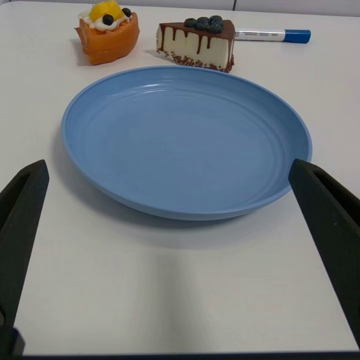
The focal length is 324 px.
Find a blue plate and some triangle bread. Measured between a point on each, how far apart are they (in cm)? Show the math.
Blue plate: pixel (186, 142), depth ≈ 28.1 cm
Triangle bread: pixel (108, 33), depth ≈ 37.6 cm
Difference across the image ≈ 16.2 cm
Depth difference = 37.6 - 28.1 = 9.5 cm
Distance = √(difference across the image² + depth difference²) = √(16.2² + 9.5²) = 18.8 cm
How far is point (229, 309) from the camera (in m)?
0.18
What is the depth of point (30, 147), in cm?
27.7
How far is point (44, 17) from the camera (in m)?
0.51
